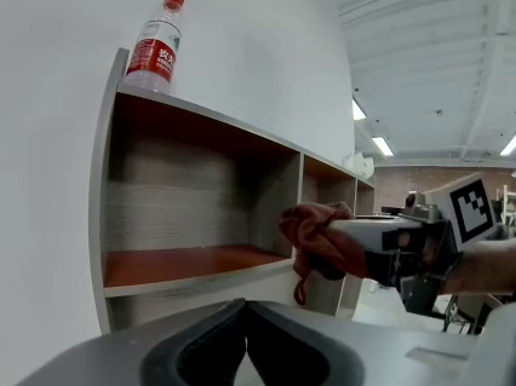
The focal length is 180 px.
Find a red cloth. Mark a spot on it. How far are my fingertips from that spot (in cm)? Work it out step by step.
Where the fingertips would meet: pixel (252, 294), depth ≈ 11.0 cm
Red cloth: pixel (330, 251), depth ≈ 18.2 cm
Forward = object depth - fingertip depth = 18.2 - 11.0 = 7.2 cm
Right of the fingertips ≈ 8.8 cm
Down from the fingertips ≈ -1.0 cm
Straight-line distance = √(forward² + right² + down²) = √(7.2² + 8.8² + (-1.0)²) = 11.4 cm
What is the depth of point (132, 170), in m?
0.274
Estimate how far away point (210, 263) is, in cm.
27.6
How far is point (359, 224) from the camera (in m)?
0.172
